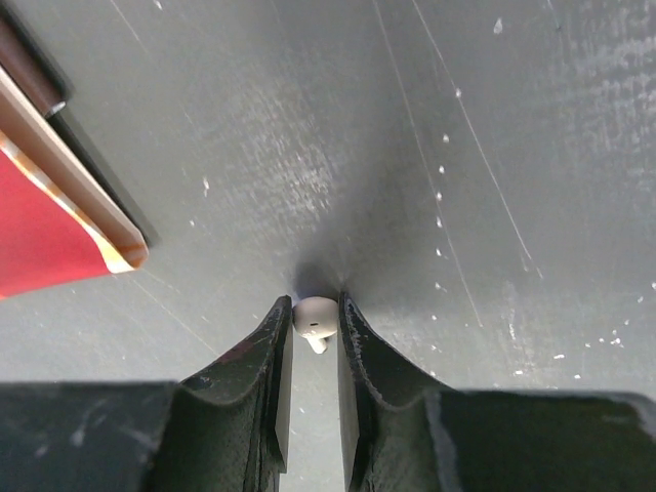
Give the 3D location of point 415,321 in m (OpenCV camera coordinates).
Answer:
(0.032, 0.026, 0.145)

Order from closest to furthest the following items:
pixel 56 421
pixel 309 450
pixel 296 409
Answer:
pixel 56 421, pixel 296 409, pixel 309 450

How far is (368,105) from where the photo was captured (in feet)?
0.349

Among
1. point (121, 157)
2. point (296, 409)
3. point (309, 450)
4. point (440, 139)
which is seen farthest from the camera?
point (309, 450)

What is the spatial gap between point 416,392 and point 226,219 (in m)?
0.099

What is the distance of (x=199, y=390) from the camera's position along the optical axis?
68 millimetres

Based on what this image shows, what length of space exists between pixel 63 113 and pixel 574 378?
0.660ft

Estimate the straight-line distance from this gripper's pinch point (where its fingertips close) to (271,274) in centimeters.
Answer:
2.1

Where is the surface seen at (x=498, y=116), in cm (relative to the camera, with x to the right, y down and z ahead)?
(4.2, -3.3, 9.8)

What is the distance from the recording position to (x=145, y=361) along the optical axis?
22.4cm

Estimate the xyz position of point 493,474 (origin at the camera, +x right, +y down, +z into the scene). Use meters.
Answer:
(0.012, 0.017, 0.030)

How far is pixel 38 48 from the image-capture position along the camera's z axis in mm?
126

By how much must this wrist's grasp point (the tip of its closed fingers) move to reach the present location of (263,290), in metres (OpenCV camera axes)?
(-0.022, -0.004, 0.011)

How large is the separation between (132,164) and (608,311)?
0.164 meters

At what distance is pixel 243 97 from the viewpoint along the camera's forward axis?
11.6 centimetres

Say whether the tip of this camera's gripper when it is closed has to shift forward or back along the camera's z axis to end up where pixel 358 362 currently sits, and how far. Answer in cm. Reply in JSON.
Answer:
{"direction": "back", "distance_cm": 6.3}

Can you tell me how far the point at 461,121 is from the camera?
0.334 feet

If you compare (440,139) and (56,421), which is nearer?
(56,421)

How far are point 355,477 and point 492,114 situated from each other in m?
0.087

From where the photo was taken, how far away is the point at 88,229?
0.149 m

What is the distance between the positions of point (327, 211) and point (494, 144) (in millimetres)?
53

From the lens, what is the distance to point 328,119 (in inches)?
4.41

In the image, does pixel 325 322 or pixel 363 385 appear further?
pixel 325 322

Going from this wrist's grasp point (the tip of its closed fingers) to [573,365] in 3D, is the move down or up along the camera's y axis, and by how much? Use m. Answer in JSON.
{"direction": "down", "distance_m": 0.019}

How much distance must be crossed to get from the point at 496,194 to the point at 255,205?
7.6cm

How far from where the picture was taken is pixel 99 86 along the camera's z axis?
0.128 meters

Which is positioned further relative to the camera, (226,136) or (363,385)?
(226,136)
